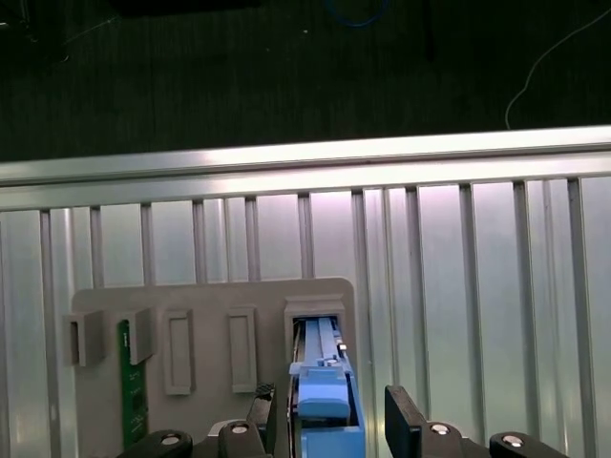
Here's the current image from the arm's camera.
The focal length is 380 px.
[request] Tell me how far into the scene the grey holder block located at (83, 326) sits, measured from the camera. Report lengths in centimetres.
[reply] 25
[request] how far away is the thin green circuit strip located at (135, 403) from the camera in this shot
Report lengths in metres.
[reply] 0.26
